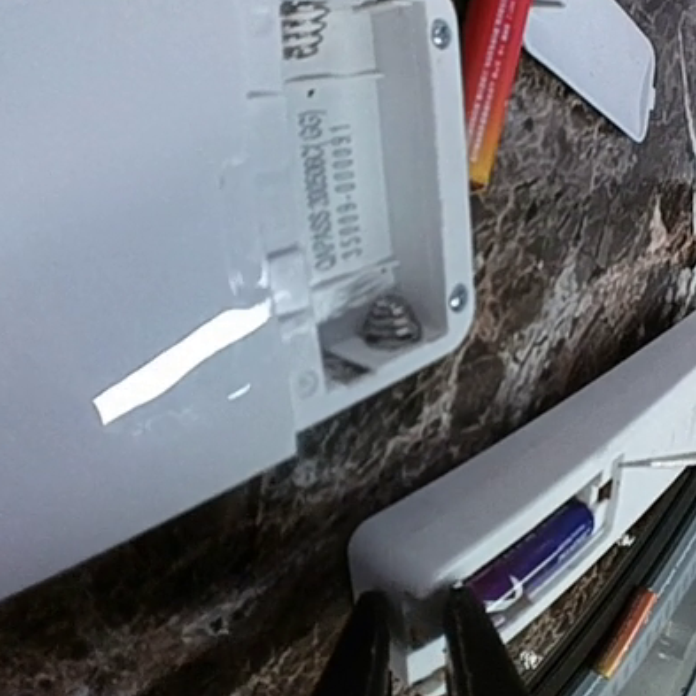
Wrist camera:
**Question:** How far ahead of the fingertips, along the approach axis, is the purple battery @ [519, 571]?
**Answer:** 1.1 cm

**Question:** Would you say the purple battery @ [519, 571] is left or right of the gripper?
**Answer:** Right

